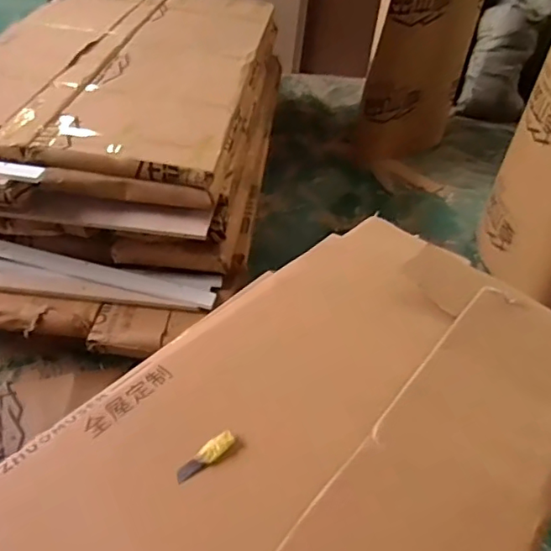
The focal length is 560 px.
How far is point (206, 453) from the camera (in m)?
0.81
